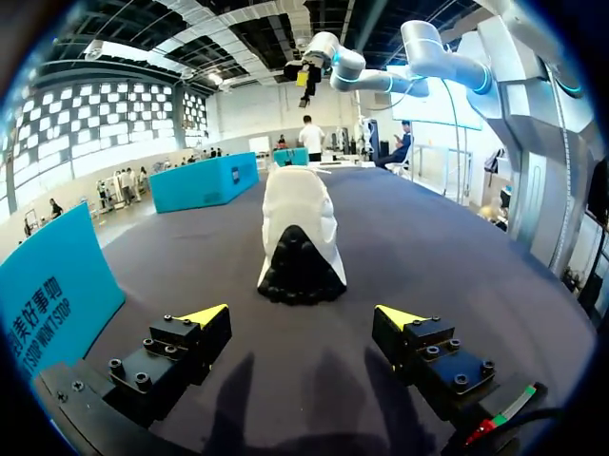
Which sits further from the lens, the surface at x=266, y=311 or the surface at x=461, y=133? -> the surface at x=461, y=133
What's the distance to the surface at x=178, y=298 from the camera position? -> ~192 mm
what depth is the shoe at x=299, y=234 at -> ~157 mm
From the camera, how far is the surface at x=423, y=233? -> ~293 mm
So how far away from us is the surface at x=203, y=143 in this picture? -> ~6193 mm
